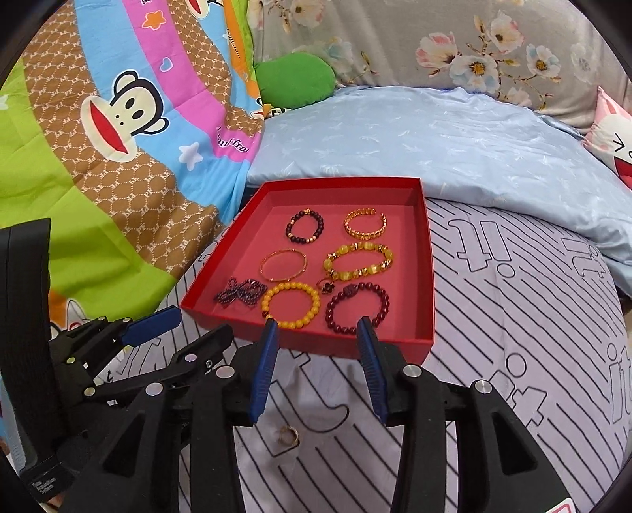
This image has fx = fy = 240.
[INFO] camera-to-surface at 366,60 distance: 0.748m
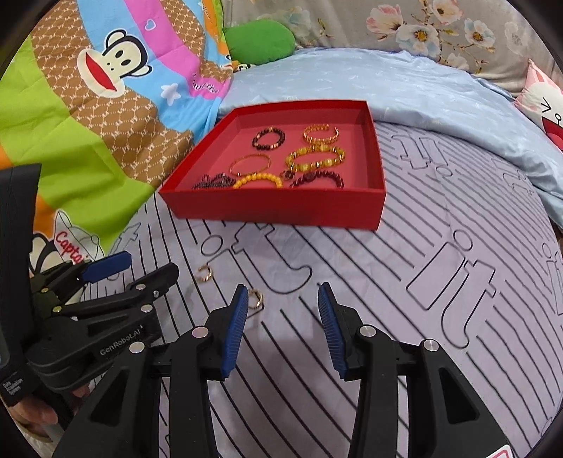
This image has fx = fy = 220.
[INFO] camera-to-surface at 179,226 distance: 0.256m
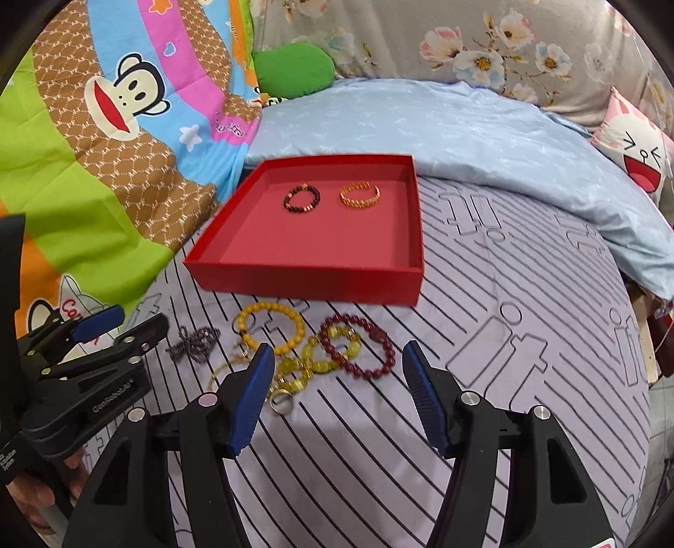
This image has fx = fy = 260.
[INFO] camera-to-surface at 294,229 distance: 0.334m
